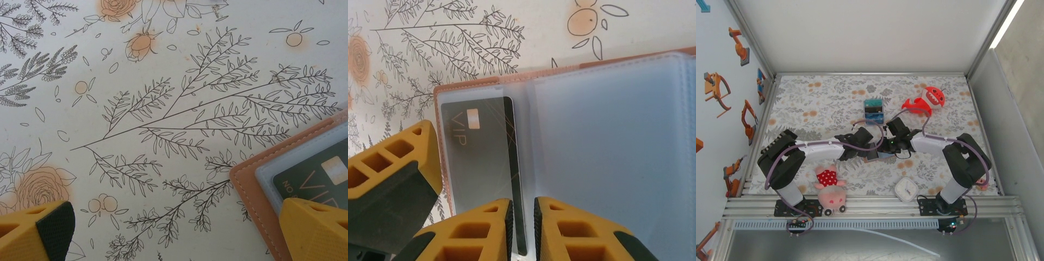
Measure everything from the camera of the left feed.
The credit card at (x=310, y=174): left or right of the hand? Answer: The credit card at (x=310, y=174)? right.
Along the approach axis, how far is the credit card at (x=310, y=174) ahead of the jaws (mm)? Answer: 12 mm or so.
